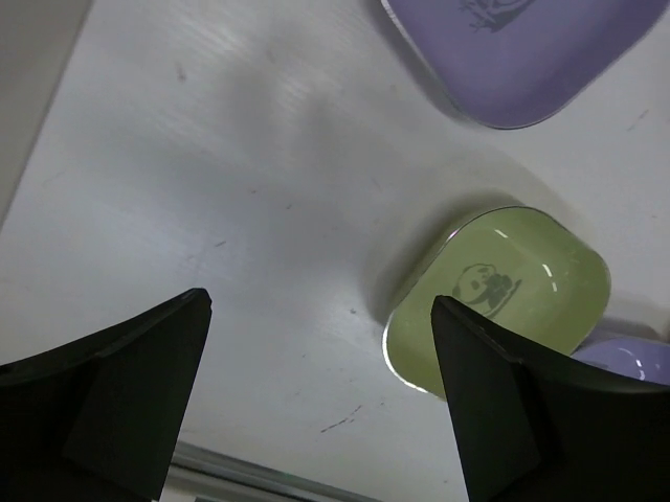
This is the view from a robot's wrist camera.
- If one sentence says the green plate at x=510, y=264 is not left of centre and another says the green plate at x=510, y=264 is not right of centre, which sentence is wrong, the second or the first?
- the second
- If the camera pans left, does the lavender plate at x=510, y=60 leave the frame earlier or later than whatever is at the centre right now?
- earlier
